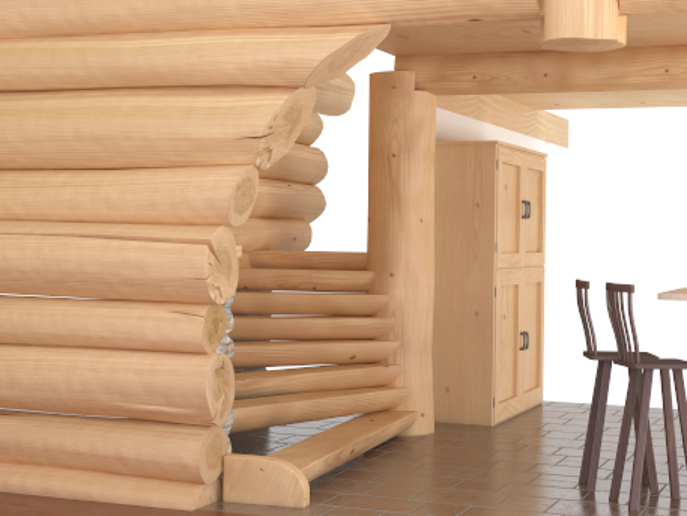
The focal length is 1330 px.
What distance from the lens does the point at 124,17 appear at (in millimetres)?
7828

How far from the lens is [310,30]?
7.45 metres

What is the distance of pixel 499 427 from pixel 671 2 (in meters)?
5.21

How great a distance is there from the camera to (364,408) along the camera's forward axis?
10.1 metres

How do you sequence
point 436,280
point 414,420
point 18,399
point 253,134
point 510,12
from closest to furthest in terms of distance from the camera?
1. point 510,12
2. point 253,134
3. point 18,399
4. point 414,420
5. point 436,280

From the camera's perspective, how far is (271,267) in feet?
36.5

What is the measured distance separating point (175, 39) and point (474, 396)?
4.85 meters

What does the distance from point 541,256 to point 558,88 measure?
9.27 feet

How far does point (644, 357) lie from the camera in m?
8.34

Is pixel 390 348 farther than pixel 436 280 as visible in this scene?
No

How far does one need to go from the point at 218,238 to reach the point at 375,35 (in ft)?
4.85

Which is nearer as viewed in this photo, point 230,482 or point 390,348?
point 230,482

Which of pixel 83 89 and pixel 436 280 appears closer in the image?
pixel 83 89

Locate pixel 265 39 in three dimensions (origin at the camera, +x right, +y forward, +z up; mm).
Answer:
(-442, 7495, 1233)

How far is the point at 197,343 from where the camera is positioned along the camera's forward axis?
25.0 feet

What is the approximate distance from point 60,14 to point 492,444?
15.3ft

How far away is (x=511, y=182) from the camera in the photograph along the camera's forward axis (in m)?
11.9

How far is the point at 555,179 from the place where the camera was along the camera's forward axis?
16038mm

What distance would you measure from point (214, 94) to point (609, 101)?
23.8 feet

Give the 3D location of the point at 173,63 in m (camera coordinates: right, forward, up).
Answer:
(-0.99, 7.71, 1.13)

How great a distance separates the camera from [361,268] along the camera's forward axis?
36.0 ft

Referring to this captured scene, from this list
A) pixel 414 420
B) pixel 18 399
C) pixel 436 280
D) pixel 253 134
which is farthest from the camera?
pixel 436 280

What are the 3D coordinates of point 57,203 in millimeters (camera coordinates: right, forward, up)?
(-1743, 8097, 331)
